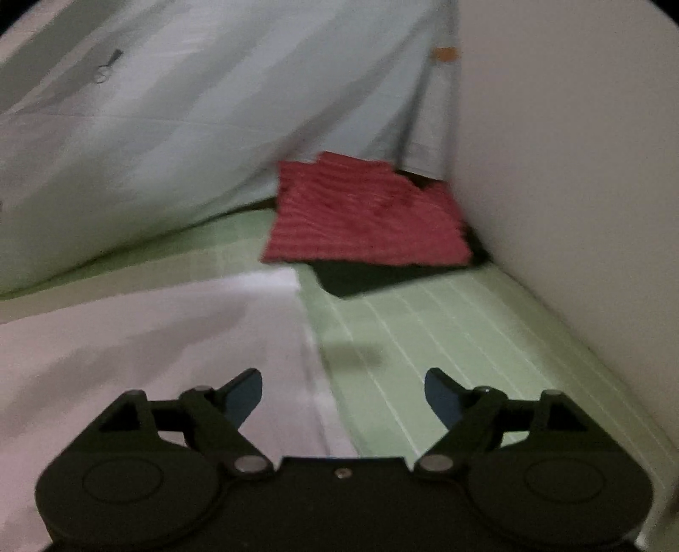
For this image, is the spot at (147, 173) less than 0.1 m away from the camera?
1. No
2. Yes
1.
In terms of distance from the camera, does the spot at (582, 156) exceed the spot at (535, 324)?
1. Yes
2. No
2.
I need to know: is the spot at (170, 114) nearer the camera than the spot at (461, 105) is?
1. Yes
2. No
1.
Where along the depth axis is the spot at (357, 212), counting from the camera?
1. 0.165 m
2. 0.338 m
2.
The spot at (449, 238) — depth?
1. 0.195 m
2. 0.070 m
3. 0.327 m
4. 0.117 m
3.
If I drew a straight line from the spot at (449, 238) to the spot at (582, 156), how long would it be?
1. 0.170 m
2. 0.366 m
1.
